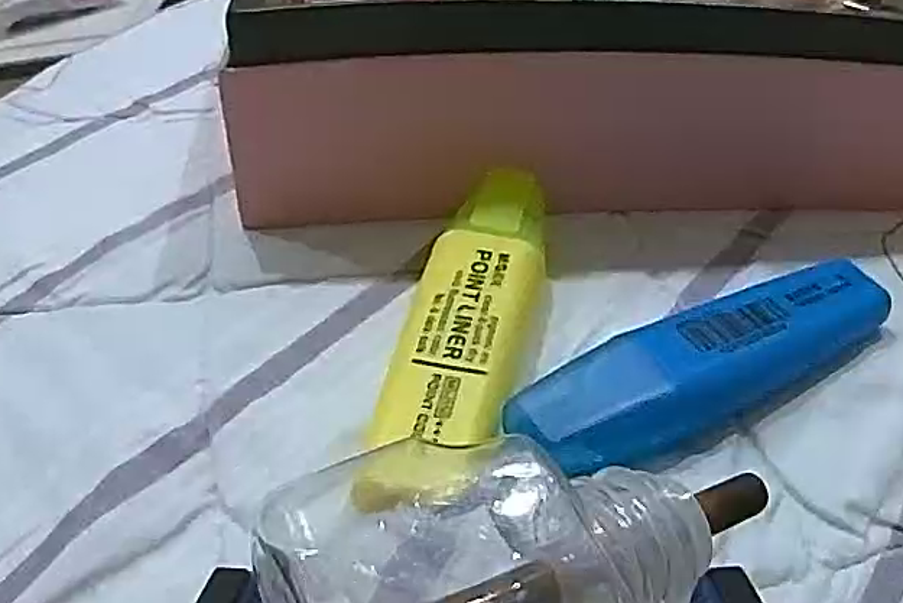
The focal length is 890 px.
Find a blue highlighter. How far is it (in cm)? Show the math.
Location: (679, 378)
Opposite edges: (673, 316), (728, 424)
Size in pixels = √((728 - 673)² + (424 - 316)²) = 121 px
Physical size ≈ 2.5 cm
Depth = focal length · physical size / size in pixels = 890 · 2.5 / 121 = 18.4 cm
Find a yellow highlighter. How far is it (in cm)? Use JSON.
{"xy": [455, 372], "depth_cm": 17.0}
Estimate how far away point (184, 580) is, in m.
0.145
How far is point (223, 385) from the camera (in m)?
0.180
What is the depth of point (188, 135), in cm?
25.9
